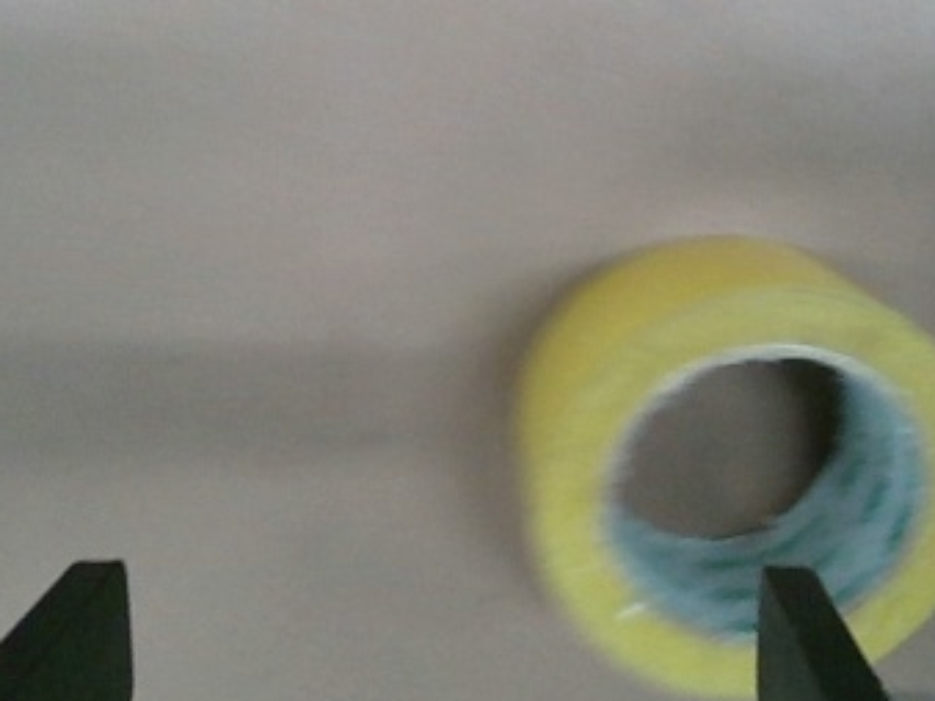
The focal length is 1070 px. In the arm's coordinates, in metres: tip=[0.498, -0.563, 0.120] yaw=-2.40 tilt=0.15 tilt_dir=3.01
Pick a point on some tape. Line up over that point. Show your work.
Tape: pixel (892, 514)
Where the gripper would land: (427, 364)
Error right in the image ≈ 0.113 m
Error up in the image ≈ -0.032 m
Image right, in the arm's axes = (cos(yaw), sin(yaw)) = (cos(-2.40), sin(-2.40)) = (-0.737, -0.675)
Image up, in the arm's axes = (-sin(yaw), cos(yaw)) = (0.675, -0.737)
Move = error right * image right + error up * image up = 0.113 * (-0.737, -0.675) + (-0.032) * (0.675, -0.737) = (-0.105, -0.053) m
New position = tip + move = (0.498, -0.563) + (-0.105, -0.053) = (0.393, -0.616) m
Length of the move = sqrt((-0.105)^2 + (-0.053)^2) = 0.118 m
Lined up already (within 0.02 m)? 0.118 >= 0.02, so no
